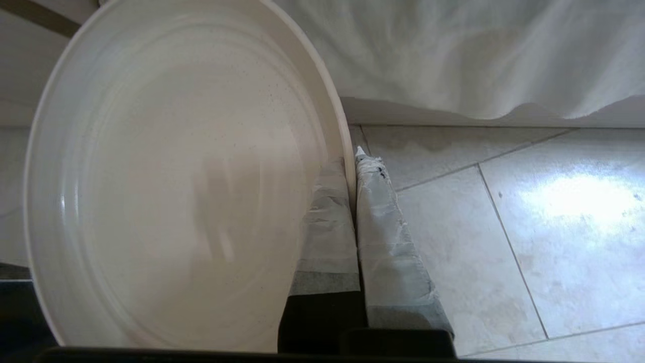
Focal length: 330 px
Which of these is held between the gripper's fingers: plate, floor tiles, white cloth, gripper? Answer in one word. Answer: Plate
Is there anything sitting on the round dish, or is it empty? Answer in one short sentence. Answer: The round dish is empty.
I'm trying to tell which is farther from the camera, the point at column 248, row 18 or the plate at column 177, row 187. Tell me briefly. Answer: The plate at column 177, row 187 lies farther out.
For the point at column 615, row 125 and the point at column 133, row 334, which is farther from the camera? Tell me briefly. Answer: The point at column 615, row 125, it's more distant.
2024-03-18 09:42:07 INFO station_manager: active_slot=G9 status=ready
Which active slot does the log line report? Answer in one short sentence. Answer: The active slot is G9.
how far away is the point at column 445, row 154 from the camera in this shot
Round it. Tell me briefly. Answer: 63 cm from the camera.
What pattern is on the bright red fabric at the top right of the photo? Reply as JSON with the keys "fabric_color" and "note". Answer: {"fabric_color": "white", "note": "The fabric at the top right is white, not bright red, and it looks plain."}
